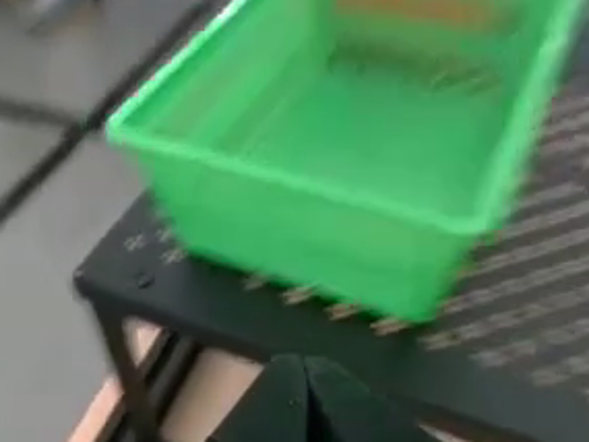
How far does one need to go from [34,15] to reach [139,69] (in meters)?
0.56

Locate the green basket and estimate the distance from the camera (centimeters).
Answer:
(352, 116), 29.5 centimeters

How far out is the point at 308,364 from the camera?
0.10 meters

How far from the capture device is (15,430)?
1237 mm

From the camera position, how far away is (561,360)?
0.672 ft

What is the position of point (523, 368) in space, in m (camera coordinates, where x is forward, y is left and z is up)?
(0.203, -0.068, -0.045)

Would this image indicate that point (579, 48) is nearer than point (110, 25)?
Yes

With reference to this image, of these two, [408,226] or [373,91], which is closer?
[408,226]

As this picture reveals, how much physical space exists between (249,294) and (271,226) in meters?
0.03

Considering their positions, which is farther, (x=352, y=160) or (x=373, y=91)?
(x=373, y=91)

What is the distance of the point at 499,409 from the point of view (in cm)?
19.3

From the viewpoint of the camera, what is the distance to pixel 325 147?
0.28 meters

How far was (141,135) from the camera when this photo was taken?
201mm

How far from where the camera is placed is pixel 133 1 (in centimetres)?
255.1

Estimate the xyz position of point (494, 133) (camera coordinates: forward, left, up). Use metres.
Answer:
(0.278, -0.079, 0.035)

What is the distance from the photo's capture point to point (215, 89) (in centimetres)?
25.3

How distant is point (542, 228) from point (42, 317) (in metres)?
1.38

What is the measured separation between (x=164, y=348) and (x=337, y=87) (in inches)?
6.53
